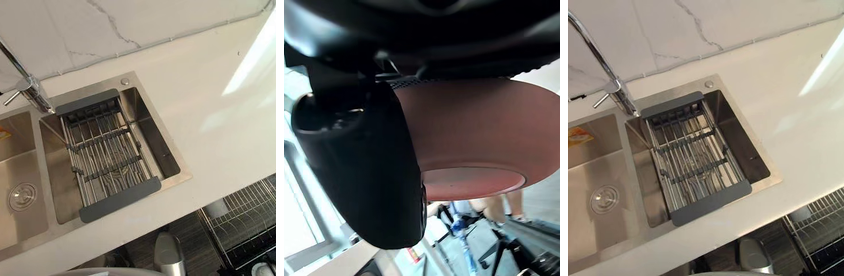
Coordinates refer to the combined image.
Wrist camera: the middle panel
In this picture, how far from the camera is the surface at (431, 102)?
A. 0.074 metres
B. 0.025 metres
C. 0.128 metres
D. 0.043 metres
A.
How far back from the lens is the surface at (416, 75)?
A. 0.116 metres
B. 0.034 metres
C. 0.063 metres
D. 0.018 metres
C.
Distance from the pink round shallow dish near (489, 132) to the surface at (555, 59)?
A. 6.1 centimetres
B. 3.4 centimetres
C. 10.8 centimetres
B.
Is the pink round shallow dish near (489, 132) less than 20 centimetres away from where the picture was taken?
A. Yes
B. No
A.
